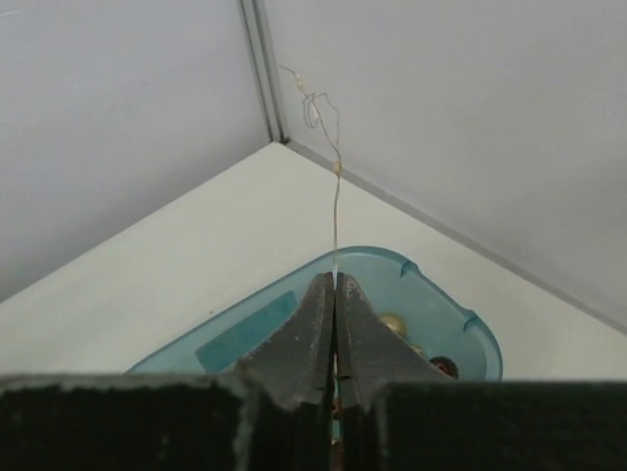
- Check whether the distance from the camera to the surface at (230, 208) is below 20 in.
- No
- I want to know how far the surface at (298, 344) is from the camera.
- Roughly 9.3 cm
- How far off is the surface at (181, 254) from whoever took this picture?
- Roughly 77.3 cm
